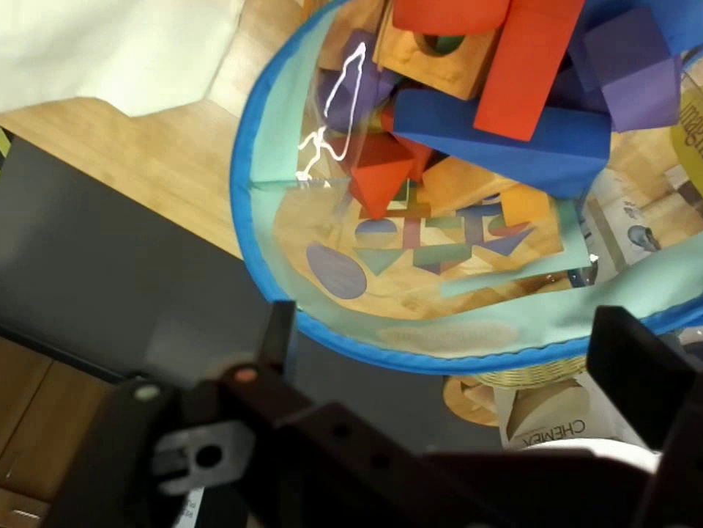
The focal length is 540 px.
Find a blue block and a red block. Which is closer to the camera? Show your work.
Blue block: pixel (556, 163), depth ~ 37.2 cm
Red block: pixel (523, 30), depth ~ 30.3 cm
Depths: 30.3 < 37.2
Closer: red block
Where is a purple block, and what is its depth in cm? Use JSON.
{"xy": [634, 64], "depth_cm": 29.7}
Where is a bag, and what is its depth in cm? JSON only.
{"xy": [413, 316], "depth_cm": 38.4}
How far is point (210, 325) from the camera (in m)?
2.406
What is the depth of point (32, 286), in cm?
225.8
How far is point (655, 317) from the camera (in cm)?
33.5
